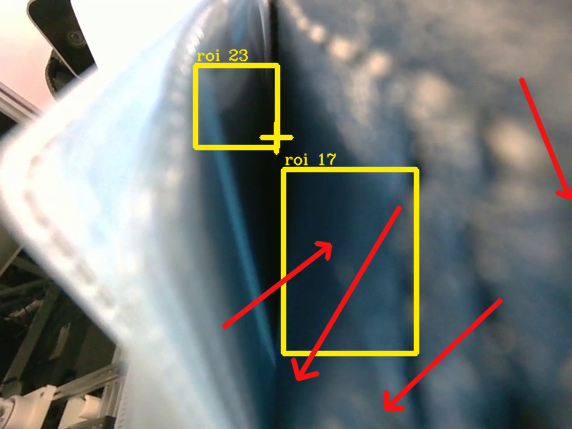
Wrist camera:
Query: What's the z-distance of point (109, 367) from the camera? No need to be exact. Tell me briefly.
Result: Maybe 0.8 m.
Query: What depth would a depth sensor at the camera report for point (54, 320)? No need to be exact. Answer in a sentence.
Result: That's 3.1 m.
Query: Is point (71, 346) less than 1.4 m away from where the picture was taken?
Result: no
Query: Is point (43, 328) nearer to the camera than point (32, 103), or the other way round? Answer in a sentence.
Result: Point (32, 103) is in front.
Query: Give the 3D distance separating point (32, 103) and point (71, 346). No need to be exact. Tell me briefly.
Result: approx 2.9 m
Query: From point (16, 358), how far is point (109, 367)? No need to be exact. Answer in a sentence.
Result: It comes to 2.7 m.
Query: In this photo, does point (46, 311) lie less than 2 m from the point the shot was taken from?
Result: no
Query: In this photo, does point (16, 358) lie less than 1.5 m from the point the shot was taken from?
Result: no
